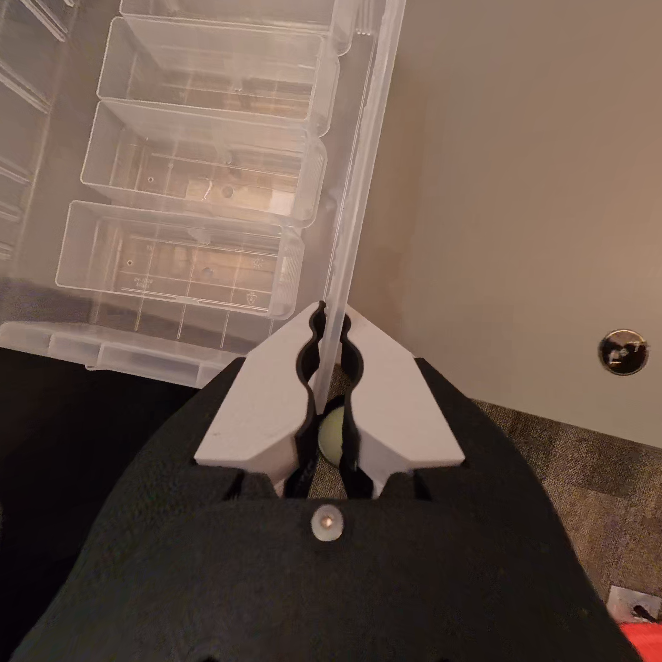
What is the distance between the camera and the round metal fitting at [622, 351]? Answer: 21.0 centimeters, roughly.
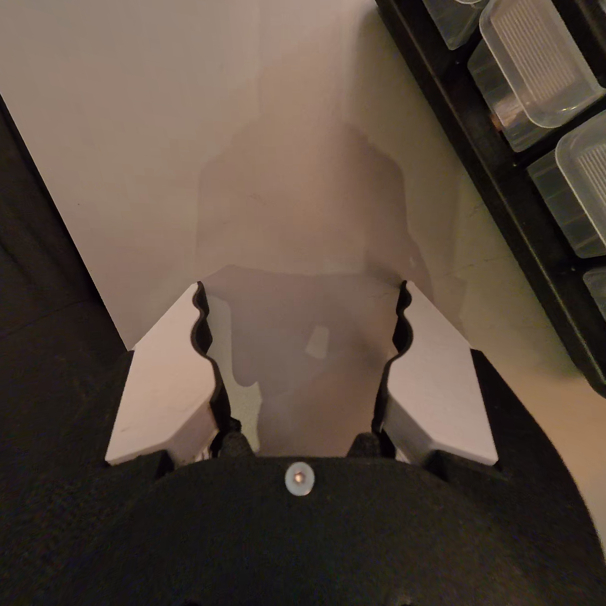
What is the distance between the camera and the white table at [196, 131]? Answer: 15.2 centimeters, roughly.
